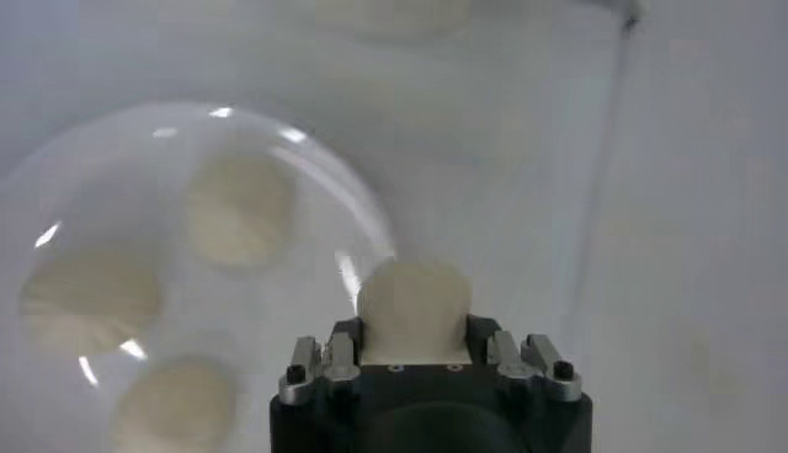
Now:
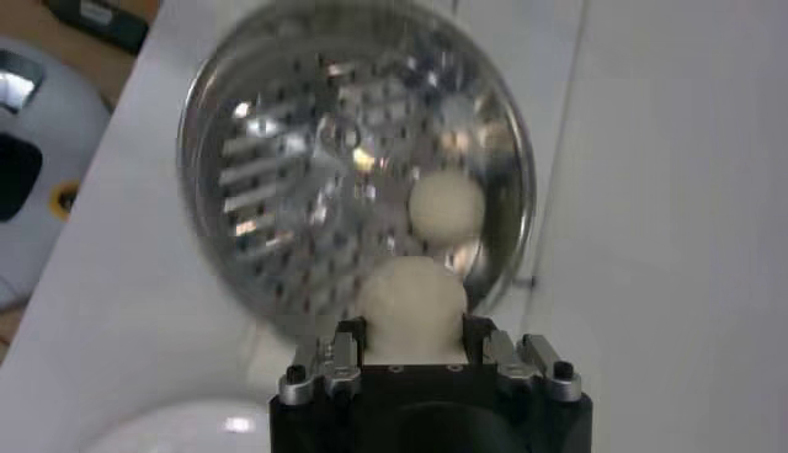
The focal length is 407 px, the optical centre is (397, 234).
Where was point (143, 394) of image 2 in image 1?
[119, 110]
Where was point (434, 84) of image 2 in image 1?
out of view
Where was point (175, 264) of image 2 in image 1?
out of view
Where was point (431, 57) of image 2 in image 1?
out of view
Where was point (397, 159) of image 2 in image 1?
out of view
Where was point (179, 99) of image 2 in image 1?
out of view
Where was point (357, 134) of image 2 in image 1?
out of view
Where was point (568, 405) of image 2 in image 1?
on the gripper
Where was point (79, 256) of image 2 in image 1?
out of view
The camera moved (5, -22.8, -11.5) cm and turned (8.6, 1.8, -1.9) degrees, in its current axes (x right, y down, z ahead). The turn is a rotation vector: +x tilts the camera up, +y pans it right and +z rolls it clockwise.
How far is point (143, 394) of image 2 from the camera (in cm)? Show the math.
Same point in image 1: (119, 110)
Lens distortion: small
Corrected for the turn = (119, 110) rotated by (-8.6, -1.8, 1.9) degrees = (113, 163)
Shift in y = 163 - 394 = -231 px
Pixels from centre = 163 - 234 = -71 px
Depth = (focal length × move down - pixels from centre × move ahead) / shift = (407 × (-22.8) - (-71) × (-11.5)) / (-231) = (-9279.6 - 816.5) / (-231) = -10096.1 / (-231) = 43.7 cm
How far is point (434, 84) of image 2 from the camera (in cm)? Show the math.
Same point in image 1: out of view, so can't triangulate
Depth by eye ≈ 42.2 cm
